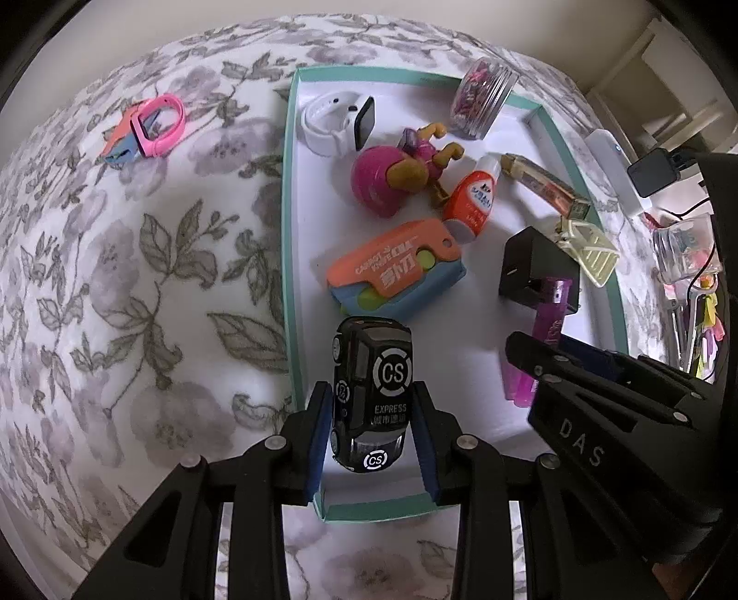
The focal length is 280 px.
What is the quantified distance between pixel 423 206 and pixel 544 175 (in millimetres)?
90

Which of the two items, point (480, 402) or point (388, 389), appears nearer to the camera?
point (388, 389)

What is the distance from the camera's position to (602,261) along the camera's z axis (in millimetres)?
143

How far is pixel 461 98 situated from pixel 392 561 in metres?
0.311

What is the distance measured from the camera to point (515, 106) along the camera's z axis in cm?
18.9

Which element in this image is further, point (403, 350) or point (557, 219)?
point (557, 219)

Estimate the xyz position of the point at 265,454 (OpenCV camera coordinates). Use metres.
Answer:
(-0.029, 0.039, 0.070)

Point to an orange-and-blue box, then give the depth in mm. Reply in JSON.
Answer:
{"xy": [397, 273], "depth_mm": 137}

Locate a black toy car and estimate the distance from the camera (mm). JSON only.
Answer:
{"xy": [371, 393], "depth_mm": 106}

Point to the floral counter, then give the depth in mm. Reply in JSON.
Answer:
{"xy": [139, 277], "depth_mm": 142}

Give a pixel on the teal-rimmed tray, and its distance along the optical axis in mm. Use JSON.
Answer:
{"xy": [288, 194], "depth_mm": 136}

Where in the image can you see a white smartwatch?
(337, 123)

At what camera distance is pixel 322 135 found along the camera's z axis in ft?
0.485

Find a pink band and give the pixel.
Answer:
[159,125]

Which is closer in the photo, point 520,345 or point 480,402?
point 520,345

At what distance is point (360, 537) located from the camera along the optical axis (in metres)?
0.134

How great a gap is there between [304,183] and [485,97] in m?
0.136

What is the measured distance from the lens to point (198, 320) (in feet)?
0.474

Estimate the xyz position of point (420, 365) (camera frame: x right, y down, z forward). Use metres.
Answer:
(0.029, 0.027, 0.154)

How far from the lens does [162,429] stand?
13.0 cm

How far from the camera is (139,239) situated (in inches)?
5.73

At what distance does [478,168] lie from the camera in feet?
0.530

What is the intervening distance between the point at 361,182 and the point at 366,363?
93 mm
